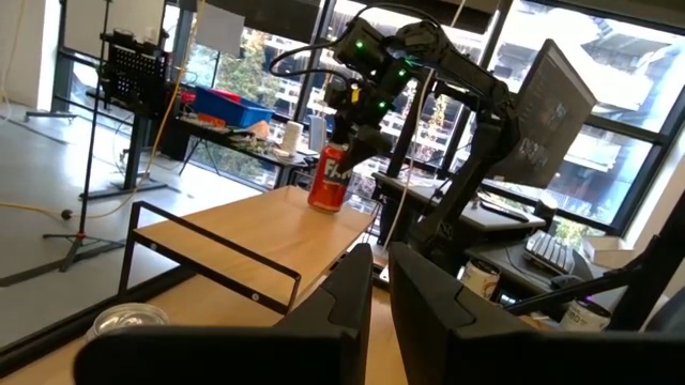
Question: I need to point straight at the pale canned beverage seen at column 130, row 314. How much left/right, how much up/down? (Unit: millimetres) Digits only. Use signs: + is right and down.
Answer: [-196, 141]

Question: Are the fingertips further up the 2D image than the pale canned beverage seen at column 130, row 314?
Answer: yes

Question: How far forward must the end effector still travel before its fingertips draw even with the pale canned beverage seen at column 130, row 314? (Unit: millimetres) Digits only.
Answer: 145

